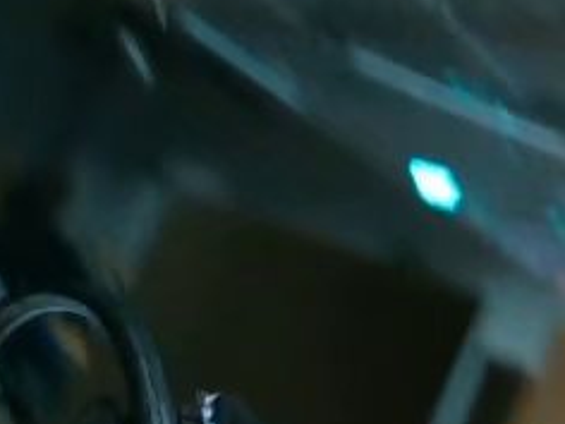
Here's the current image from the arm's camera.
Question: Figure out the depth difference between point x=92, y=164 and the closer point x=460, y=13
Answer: 0.55 meters

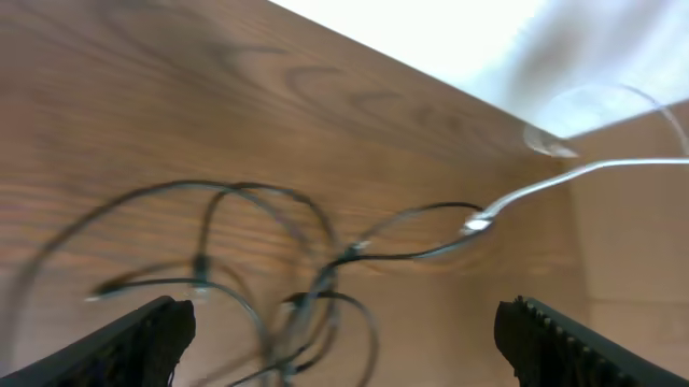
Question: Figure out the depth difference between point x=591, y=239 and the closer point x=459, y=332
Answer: 0.29 meters

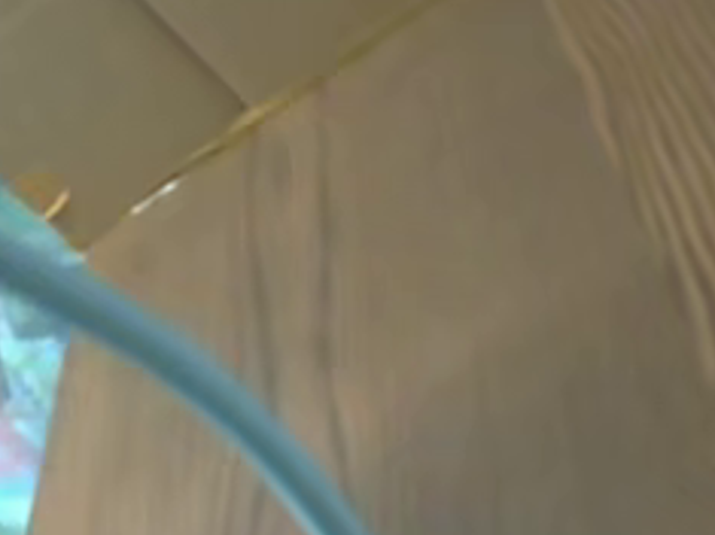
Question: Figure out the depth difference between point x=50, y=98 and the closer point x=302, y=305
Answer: 0.20 meters

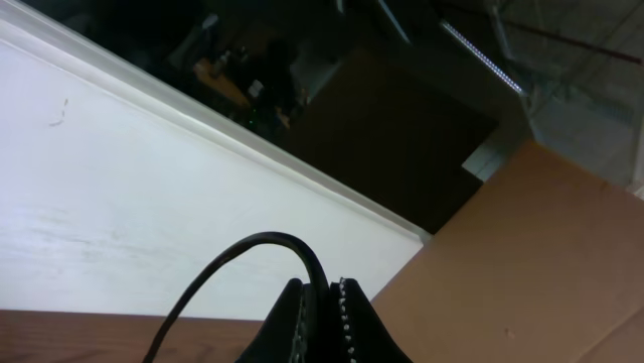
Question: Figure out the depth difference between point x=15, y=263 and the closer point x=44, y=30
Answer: 0.10 meters

